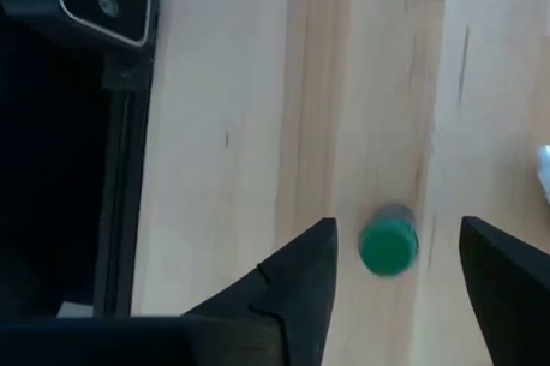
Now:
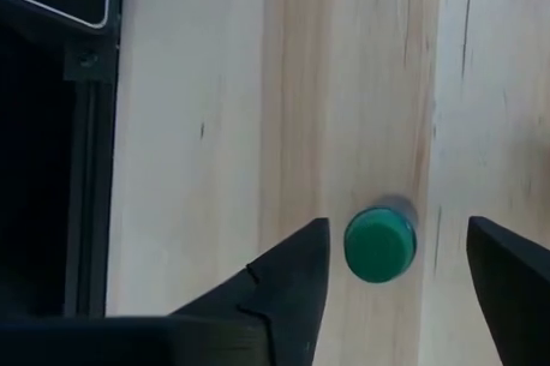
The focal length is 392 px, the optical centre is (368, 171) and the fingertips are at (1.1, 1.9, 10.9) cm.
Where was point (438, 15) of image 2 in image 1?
[440, 50]
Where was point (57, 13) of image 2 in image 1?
[107, 33]
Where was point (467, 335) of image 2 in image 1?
[457, 330]
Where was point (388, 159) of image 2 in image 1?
[392, 172]
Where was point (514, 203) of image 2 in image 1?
[499, 213]
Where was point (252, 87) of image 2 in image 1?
[273, 101]
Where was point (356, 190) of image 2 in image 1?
[362, 197]
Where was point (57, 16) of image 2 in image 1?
[107, 35]
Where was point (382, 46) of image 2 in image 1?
[390, 75]
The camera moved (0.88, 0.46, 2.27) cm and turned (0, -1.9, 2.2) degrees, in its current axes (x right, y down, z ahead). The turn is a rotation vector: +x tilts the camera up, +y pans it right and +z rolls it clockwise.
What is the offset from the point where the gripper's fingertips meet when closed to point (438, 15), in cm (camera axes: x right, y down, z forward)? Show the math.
Same point in image 1: (440, 50)
Lens distortion: small
Without the rotation = (440, 50) rotated by (0, 1.9, -2.2) degrees = (449, 46)
Shift in y = 46 − 15 = 31 px
Pixels from centre = 46 − 171 = -125 px
Depth = (focal length × move down − pixels from centre × move ahead) / shift = (392 × 0.46 − (-125) × 2.27) / 31 = (180.32 − (-283.75)) / 31 = 464.07 / 31 = 15.0 cm
Right of the camera = (x − centre x) × depth / focal length = (438 − 368) × 15.0 / 392 = 2.7 cm
Down from the camera = (y − centre y) × depth / focal length = (15 − 171) × 15.0 / 392 = -6.0 cm
Offset = (right, down, depth) − fingertips = (2.7, -6.0, 15.0) − (1.1, 1.9, 10.9) = (1.6, -7.9, 4.1) cm
Between the fingers? no
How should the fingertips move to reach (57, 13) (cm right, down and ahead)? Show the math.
Same point in image 1: (107, 33)
Lens distortion: small
Without the rotation = (107, 33) rotated by (0, 1.9, -2.2) degrees = (120, 46)
Shift in x = 120 − 57 = 63 px
Pixels from centre = 120 − 368 = -248 px
Depth = (focal length × move right − pixels from centre × move ahead) / shift = (392 × 0.88 − (-248) × 2.27) / 63 = (344.96 − (-562.96)) / 63 = 907.92 / 63 = 14.4 cm
Right of the camera ≈ -11.6 cm
Down from the camera ≈ -5.9 cm
Offset = (right, down, depth) − fingertips = (-11.6, -5.9, 14.4) − (1.1, 1.9, 10.9) = (-12.7, -7.8, 3.5) cm
Between the fingers? no
